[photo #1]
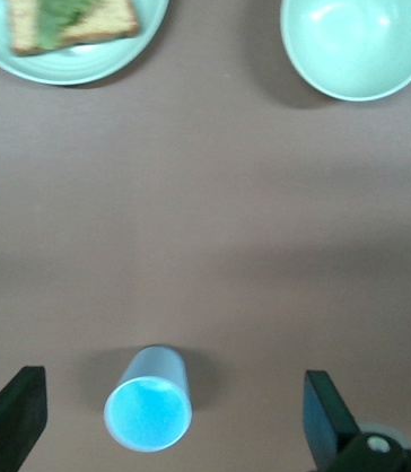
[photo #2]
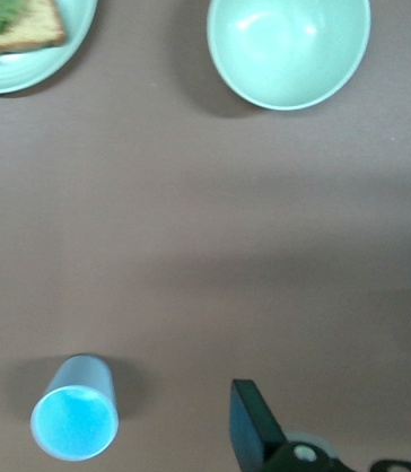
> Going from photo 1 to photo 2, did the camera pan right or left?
right
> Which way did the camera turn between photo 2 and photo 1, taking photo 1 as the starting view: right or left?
right
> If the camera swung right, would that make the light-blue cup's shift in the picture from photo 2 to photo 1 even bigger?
no
